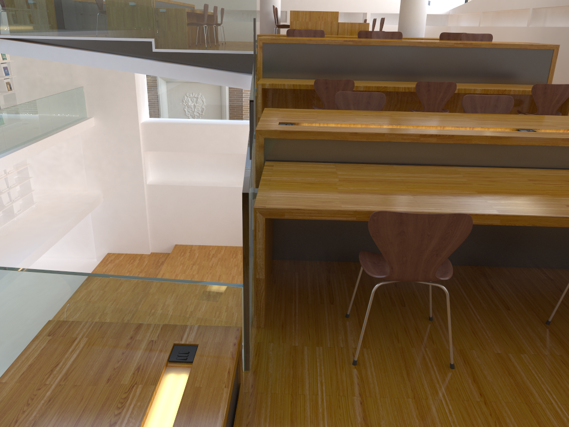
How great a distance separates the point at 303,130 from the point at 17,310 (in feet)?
5.39

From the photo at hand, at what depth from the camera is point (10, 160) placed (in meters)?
8.98

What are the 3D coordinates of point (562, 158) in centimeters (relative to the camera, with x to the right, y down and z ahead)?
(156, -31, 277)

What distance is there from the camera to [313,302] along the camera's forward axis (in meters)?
2.54

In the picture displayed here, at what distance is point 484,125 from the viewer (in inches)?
118

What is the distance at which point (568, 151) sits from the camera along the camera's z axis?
9.03ft

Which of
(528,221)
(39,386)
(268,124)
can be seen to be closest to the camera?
(39,386)

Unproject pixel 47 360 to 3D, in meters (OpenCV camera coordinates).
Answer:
(-0.82, 0.51, 1.70)

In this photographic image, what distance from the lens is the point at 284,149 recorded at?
9.17 feet

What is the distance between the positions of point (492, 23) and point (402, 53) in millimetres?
5413

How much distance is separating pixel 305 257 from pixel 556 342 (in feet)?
4.48

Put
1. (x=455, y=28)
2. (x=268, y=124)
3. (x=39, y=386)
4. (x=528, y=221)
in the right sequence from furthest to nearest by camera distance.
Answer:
(x=455, y=28) > (x=268, y=124) > (x=528, y=221) > (x=39, y=386)

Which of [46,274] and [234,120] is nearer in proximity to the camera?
[46,274]

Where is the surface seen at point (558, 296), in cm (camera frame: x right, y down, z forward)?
(147, 45, 264)

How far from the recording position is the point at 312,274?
2820 mm

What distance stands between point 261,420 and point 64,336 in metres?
0.79

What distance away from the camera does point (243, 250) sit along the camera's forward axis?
71.6 inches

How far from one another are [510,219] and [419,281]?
486 mm

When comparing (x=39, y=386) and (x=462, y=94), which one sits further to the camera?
(x=462, y=94)

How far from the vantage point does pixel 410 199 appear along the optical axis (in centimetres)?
223

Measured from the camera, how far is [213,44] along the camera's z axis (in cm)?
771

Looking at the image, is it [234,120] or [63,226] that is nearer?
[63,226]

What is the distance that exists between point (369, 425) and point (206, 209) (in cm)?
1202
